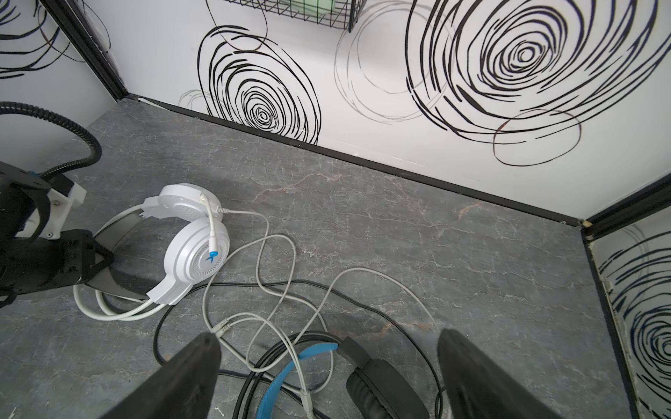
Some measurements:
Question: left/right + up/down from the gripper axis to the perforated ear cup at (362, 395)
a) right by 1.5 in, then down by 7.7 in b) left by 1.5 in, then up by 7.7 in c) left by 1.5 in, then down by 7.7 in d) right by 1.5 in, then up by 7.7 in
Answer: a) right by 1.5 in, then down by 7.7 in

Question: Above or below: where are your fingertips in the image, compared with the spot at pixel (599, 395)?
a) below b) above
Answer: b) above

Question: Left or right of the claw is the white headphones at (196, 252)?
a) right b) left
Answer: b) left

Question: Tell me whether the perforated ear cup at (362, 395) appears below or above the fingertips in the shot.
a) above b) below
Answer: b) below

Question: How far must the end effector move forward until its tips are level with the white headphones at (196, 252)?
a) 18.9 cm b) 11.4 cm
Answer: a) 18.9 cm

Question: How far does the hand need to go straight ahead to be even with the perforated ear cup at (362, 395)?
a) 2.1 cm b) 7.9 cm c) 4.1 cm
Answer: b) 7.9 cm

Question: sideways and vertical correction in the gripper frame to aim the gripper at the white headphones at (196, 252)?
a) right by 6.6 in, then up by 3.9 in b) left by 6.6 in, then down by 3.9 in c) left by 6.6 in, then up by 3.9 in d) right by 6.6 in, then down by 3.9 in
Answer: b) left by 6.6 in, then down by 3.9 in

